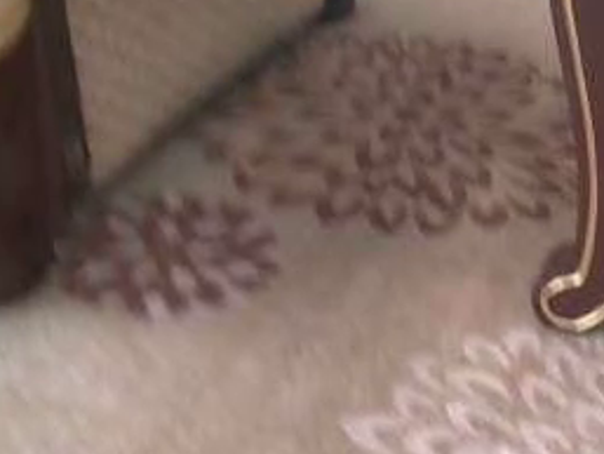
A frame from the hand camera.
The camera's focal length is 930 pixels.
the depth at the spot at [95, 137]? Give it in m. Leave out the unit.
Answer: 0.927
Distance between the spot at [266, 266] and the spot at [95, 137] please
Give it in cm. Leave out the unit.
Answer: 19.9
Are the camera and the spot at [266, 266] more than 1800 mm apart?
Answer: Nope.
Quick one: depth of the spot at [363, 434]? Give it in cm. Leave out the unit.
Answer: 72.1
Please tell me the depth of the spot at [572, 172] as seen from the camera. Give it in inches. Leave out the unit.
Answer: 43.3
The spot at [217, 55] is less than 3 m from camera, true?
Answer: Yep.
